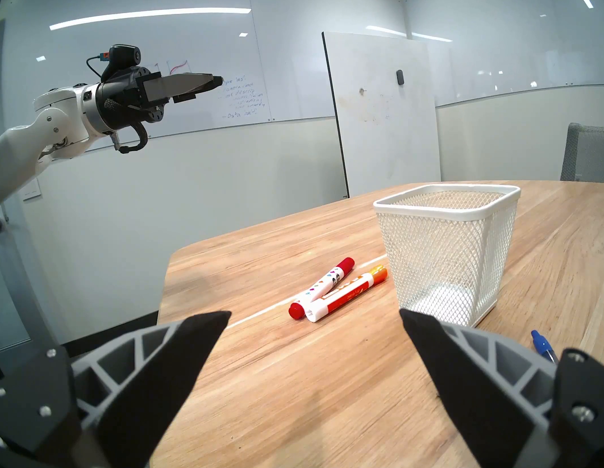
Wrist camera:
Comparing the blue pen near (x=543, y=346) and the spot at (x=491, y=274), the more distant object is the spot at (x=491, y=274).
As for the spot at (x=269, y=327) and the spot at (x=471, y=251), the farther away is the spot at (x=269, y=327).
Between the spot at (x=159, y=209) and the spot at (x=293, y=424), the one that comes first in depth is the spot at (x=293, y=424).
